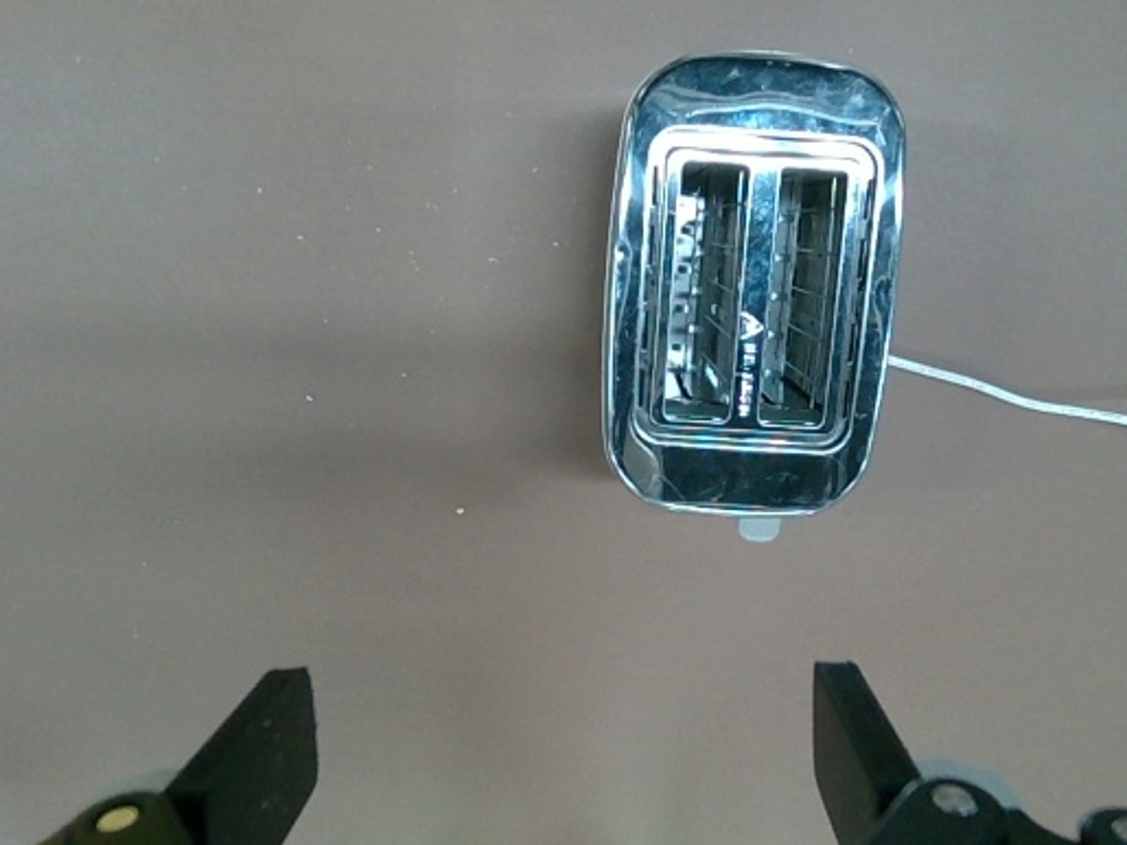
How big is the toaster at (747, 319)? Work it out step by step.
Actual span ≈ 24.4 cm
Opposite edges: (731, 512), (770, 54)
Span in the image = √((770 − 731)² + (512 − 54)²) = 460 px
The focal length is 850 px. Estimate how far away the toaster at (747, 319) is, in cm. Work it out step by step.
Depth = focal length × actual span / span in the image = 850 × 24.4 / 460 = 45.1 cm
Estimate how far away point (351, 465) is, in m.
0.644
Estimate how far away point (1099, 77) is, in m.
0.600
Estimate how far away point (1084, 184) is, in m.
0.613
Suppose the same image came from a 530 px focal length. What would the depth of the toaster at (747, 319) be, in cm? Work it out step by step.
Depth = focal length × actual span / span in the image = 530 × 24.4 / 460 = 28.1 cm
